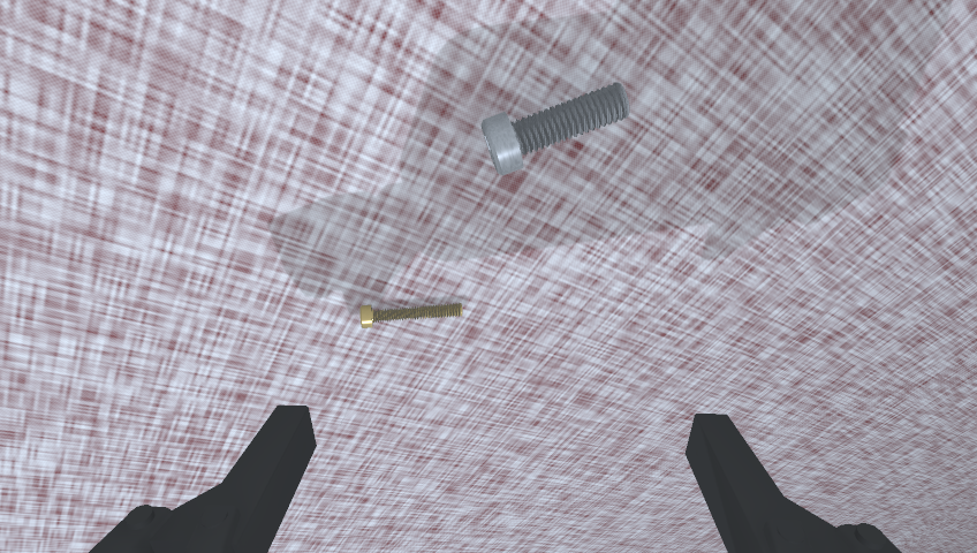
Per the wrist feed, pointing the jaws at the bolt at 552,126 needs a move up.
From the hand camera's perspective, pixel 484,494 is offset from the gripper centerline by 5 inches down.
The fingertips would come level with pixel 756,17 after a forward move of 2 inches.
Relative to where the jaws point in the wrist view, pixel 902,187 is 2 inches up.
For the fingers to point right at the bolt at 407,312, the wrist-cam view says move up.
